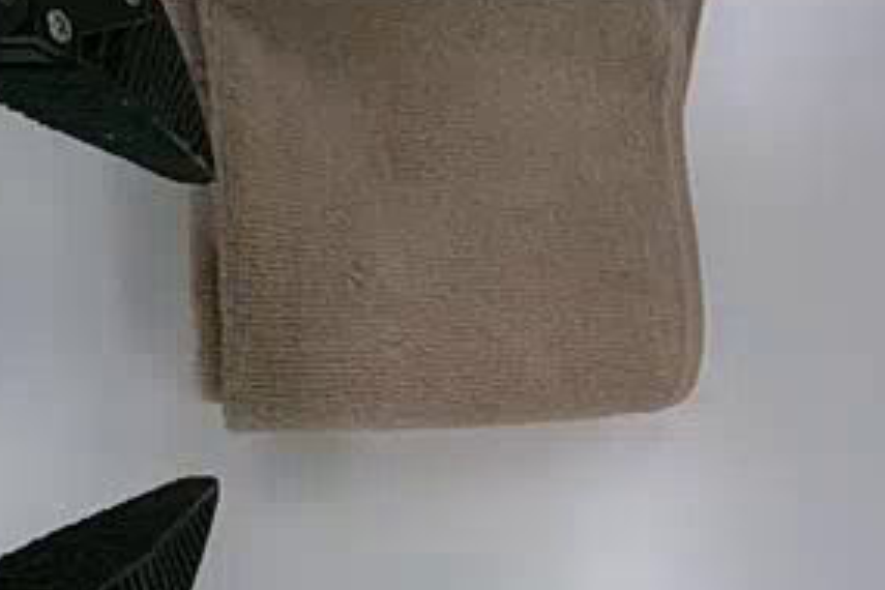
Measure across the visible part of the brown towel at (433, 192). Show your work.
Physical size ~ 17.9 cm
Endpoints: (209, 192), (687, 192)
Size in the image = 687 - 209 = 478 px
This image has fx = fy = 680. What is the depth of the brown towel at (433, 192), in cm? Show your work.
Depth = focal length * physical size / size in the image = 680 * 17.9 / 478 = 25.5 cm
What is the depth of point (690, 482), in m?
0.31
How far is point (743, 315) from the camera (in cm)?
31.8
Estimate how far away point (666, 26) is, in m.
0.26
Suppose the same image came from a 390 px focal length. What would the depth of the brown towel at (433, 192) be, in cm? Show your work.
Depth = focal length * physical size / size in the image = 390 * 17.9 / 478 = 14.6 cm
